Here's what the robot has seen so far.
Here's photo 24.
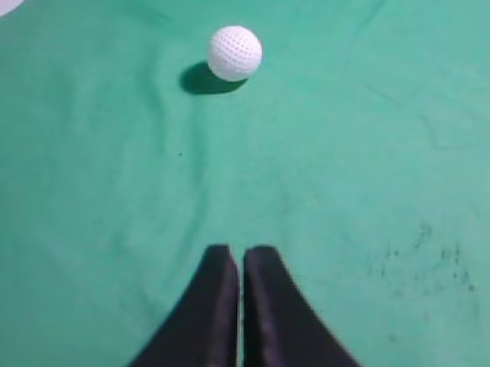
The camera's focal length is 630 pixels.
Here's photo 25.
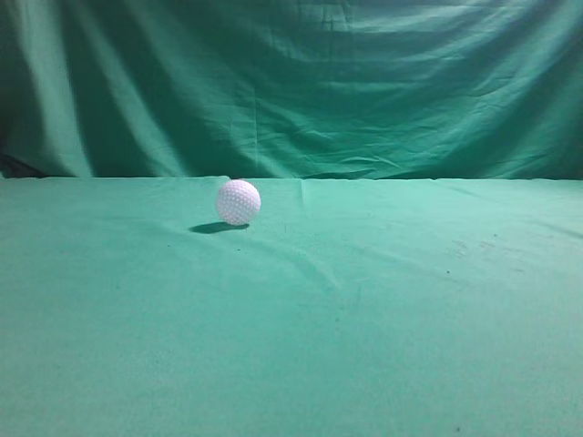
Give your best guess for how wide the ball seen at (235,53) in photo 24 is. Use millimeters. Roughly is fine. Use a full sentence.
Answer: Side to side, the width of the ball seen at (235,53) in photo 24 is about 40 millimeters.
